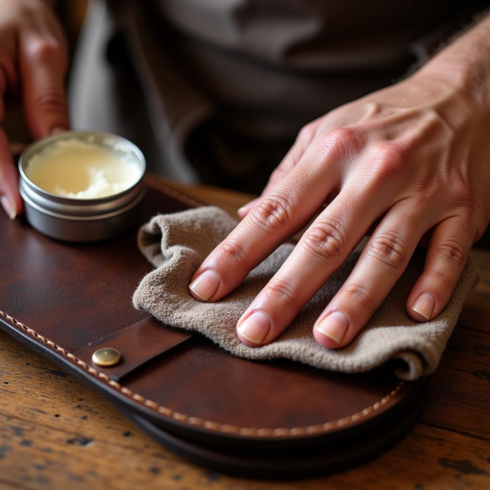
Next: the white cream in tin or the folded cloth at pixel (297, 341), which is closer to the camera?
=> The folded cloth
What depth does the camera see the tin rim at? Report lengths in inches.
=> 19.7 in
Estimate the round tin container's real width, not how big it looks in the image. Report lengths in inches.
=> 2.7 in
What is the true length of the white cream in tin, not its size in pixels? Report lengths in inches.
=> 2.7 in
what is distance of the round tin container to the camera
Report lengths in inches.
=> 17.7 in
